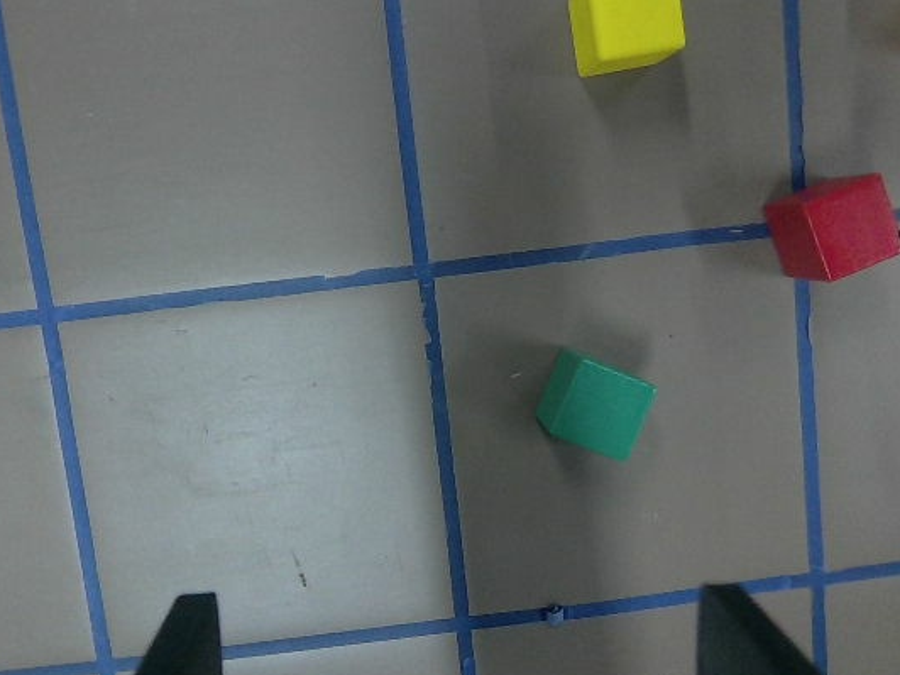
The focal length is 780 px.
**Question:** I need the approach-axis distance from the fingertips to the red block at pixel [833, 229].
**Answer:** Around 11.9 inches forward.

**Question:** How far must the arm move sideways so the gripper is aligned with the red block at pixel [833, 229]?
**Answer:** 9.4 inches to the right, roughly.

**Question:** How far is the red block at pixel [833, 229] displaced vertically from the end effector's aim, in the end effector frame?
**Answer:** Approximately 3.1 inches up.

